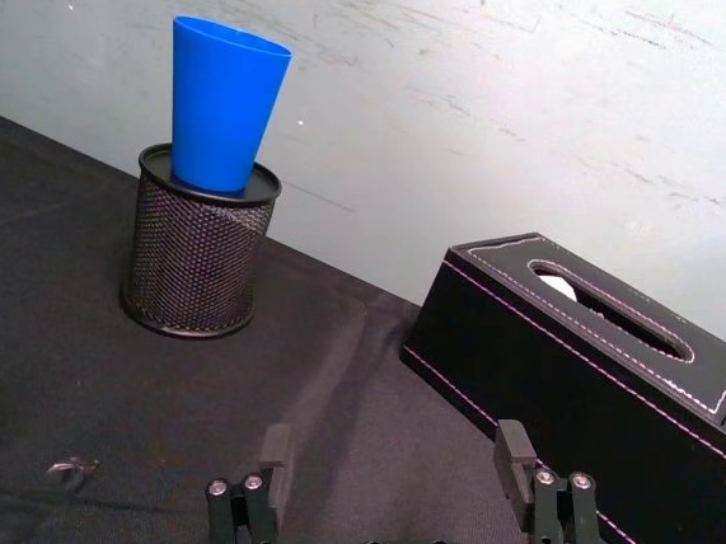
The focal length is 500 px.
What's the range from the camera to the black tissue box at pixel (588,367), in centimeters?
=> about 26.7 centimeters
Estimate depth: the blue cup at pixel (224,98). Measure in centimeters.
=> about 25.3 centimeters
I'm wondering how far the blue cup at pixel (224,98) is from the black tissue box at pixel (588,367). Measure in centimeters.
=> about 23.6 centimeters
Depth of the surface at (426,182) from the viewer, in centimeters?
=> about 65.4 centimeters
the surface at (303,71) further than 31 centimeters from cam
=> yes
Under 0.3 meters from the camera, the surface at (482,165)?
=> no
